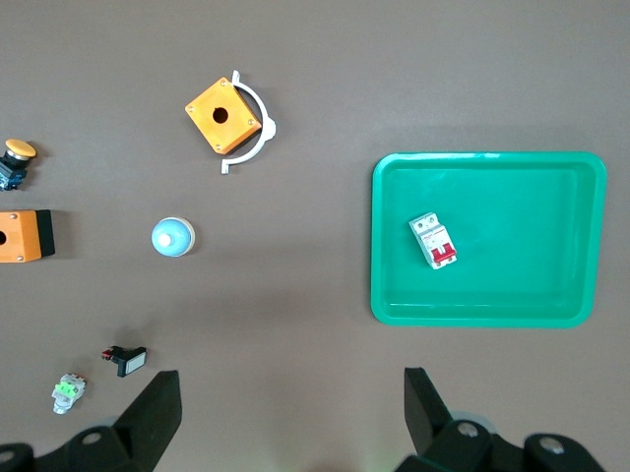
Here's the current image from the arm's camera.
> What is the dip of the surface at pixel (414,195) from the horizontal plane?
0 deg.
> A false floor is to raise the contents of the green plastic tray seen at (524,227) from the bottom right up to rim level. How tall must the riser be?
1 in.
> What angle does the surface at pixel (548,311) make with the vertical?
43 deg.
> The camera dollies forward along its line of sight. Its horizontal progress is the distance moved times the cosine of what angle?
81 deg.
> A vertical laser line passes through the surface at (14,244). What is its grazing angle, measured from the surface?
86 deg.
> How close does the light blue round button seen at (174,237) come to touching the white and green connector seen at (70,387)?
11 in.
